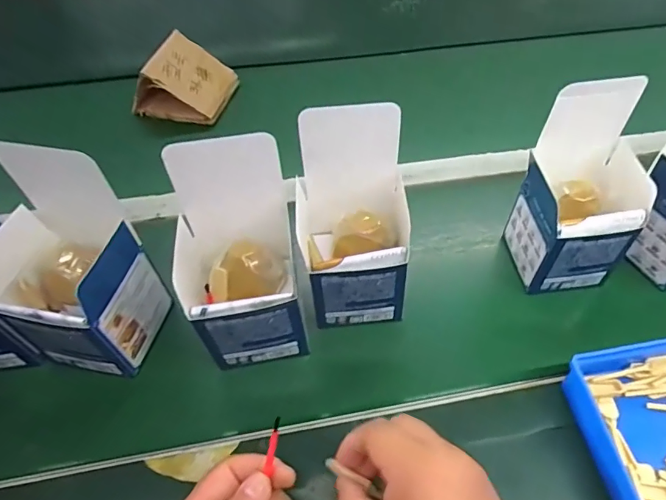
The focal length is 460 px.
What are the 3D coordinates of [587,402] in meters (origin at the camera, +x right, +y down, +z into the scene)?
(0.195, 0.117, 0.343)

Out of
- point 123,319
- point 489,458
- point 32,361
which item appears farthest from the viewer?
point 32,361

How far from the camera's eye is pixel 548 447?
358 millimetres

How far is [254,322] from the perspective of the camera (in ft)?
1.217

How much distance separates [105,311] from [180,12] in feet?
3.217

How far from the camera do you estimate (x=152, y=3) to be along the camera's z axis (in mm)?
1151

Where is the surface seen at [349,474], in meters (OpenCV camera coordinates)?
(0.012, 0.156, 0.322)

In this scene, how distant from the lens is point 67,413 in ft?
1.364

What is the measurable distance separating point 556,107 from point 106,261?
374mm

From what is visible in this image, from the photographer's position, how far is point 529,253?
43.9 centimetres

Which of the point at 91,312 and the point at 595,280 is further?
the point at 595,280

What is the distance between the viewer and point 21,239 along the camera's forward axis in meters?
0.387

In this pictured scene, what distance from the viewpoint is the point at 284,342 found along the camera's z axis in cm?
40.2

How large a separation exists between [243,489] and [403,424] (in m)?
0.108

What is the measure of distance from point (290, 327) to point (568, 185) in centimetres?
28.2

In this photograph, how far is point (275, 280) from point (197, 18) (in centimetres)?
97.9

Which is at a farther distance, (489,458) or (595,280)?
(595,280)

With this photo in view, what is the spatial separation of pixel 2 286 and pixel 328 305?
0.864 feet

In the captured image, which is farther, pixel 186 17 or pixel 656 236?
pixel 186 17

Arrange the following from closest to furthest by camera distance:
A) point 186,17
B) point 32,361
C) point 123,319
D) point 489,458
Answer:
1. point 489,458
2. point 123,319
3. point 32,361
4. point 186,17

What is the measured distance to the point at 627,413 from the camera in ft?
1.183

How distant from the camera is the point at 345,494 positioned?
0.303 m

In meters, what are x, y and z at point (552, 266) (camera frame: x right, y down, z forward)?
(0.203, 0.015, 0.414)
